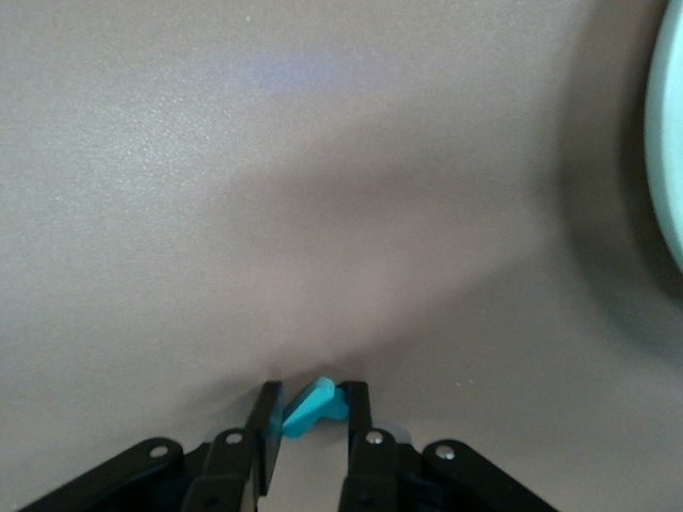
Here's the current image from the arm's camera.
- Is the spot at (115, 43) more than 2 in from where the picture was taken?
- yes
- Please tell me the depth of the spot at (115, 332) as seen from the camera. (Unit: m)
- 0.151 m
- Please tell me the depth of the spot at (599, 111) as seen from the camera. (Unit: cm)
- 13.9 cm
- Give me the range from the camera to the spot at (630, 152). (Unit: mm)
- 142 mm
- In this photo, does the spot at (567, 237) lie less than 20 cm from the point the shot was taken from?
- yes
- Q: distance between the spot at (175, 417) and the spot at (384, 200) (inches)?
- 4.6 in
